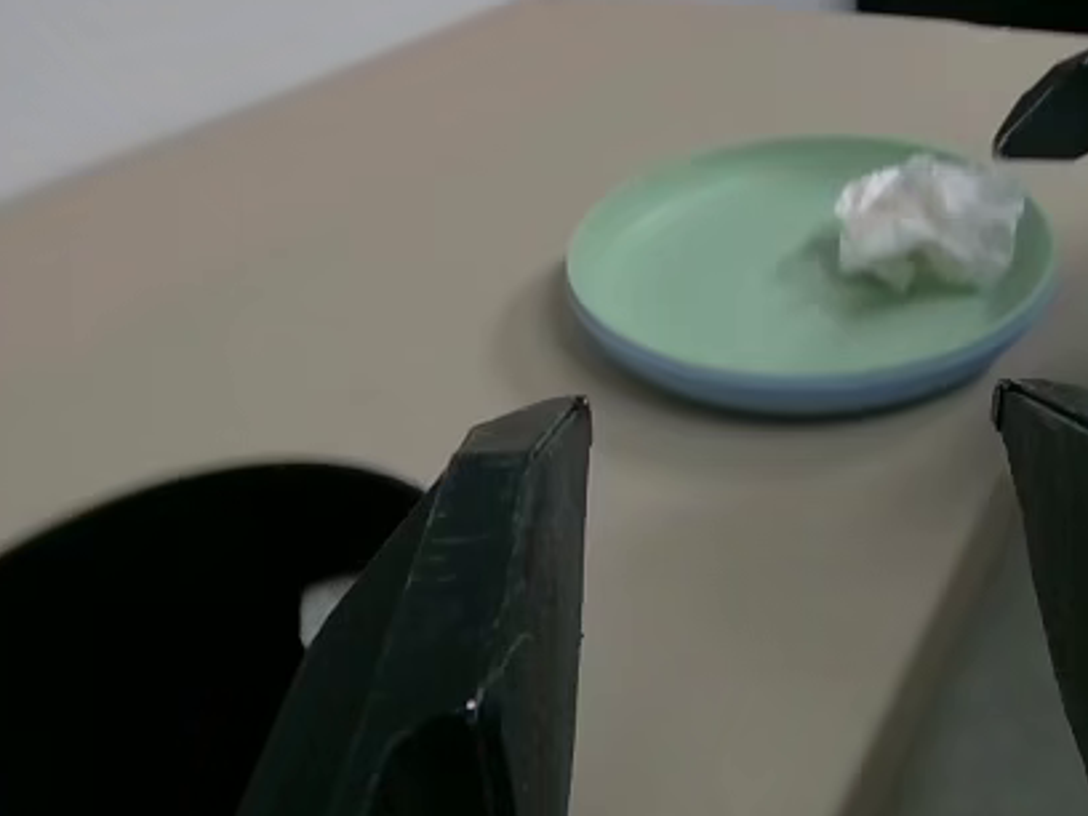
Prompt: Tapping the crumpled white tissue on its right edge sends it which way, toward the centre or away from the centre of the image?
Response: toward the centre

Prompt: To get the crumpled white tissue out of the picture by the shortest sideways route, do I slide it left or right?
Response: right

